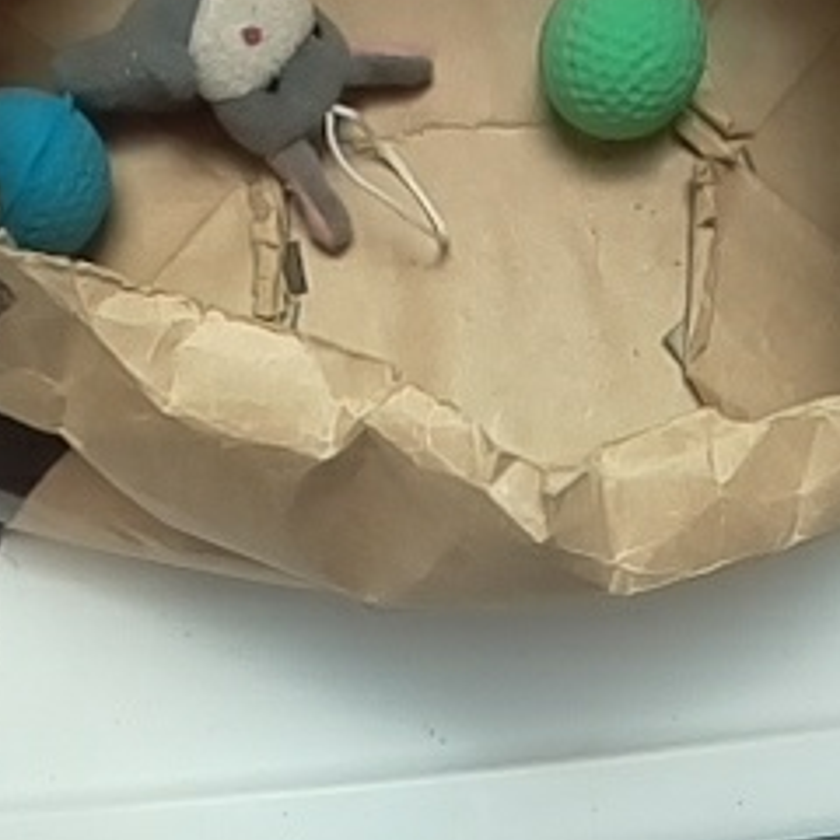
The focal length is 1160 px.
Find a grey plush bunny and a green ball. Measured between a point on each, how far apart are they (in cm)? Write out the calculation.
Grey plush bunny: at (218, 36), depth ≈ 26.1 cm
Green ball: at (628, 54), depth ≈ 26.9 cm
Difference across the image ≈ 9.6 cm
Depth difference = 26.9 - 26.1 = 0.8 cm
Straight-line distance = sqrt(difference across the image^2 + depth difference^2) = sqrt(9.6^2 + 0.8^2) = 9.6 cm
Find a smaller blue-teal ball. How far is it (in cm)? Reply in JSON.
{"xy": [29, 162], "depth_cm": 26.5}
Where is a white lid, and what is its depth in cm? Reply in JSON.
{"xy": [355, 736], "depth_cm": 27.8}
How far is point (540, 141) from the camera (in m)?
0.293
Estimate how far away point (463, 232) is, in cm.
29.2
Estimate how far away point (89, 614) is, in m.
0.282
